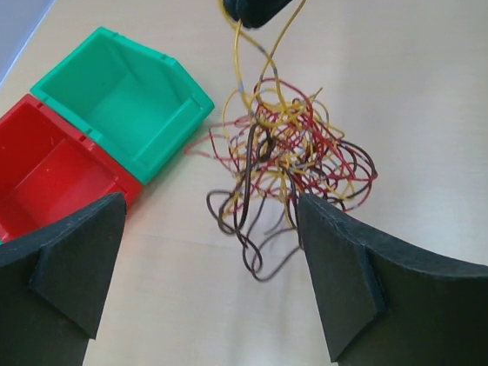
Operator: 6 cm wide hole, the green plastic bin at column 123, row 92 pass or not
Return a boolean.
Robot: false
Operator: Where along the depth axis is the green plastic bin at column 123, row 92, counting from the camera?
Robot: The depth of the green plastic bin at column 123, row 92 is 46.8 cm.
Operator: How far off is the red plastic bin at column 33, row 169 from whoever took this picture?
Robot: The red plastic bin at column 33, row 169 appears at a camera distance of 43.7 cm.
